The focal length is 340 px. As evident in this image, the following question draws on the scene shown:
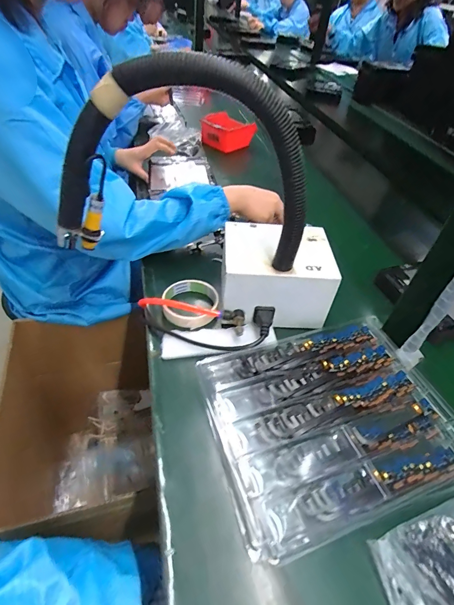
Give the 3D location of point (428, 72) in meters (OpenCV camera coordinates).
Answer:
(0.663, -0.757, 1.125)

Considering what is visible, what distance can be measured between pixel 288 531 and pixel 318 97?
65.41 inches

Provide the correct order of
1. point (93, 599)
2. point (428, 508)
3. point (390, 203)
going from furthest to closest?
point (390, 203), point (93, 599), point (428, 508)

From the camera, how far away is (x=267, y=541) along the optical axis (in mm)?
316

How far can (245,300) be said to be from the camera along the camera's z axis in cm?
48.1

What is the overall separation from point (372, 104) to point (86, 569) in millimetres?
1559

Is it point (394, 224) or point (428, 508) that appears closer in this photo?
point (428, 508)

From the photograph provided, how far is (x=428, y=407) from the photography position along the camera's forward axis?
16.41 inches

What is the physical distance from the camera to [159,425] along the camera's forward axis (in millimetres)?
397

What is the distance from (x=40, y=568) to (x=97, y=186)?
0.354m

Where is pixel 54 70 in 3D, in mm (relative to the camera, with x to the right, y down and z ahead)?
(-257, -346, 511)

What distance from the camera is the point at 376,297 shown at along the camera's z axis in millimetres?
619

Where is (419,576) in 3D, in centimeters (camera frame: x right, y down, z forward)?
(17.4, 24.9, 31.0)

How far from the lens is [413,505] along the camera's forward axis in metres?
0.346

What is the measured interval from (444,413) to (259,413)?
223 mm

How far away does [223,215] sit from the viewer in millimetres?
604

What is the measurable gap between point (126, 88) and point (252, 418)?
0.364 metres

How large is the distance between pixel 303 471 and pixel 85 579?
0.984 feet

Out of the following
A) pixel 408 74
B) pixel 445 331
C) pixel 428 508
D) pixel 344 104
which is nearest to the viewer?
pixel 428 508

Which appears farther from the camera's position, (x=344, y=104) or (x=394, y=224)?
(x=344, y=104)

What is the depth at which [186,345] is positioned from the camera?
0.474 m

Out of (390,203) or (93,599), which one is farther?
(390,203)

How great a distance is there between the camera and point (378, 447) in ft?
1.259
